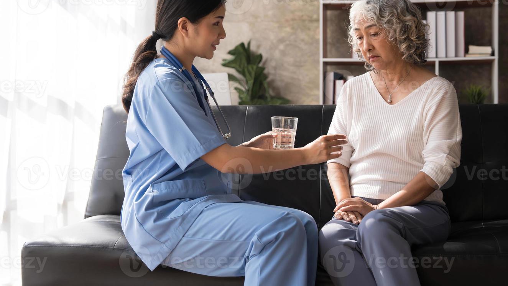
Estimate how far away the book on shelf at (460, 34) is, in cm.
363.3
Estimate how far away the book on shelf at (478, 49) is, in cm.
366.2
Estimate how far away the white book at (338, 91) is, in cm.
378.1
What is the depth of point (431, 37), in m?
3.660
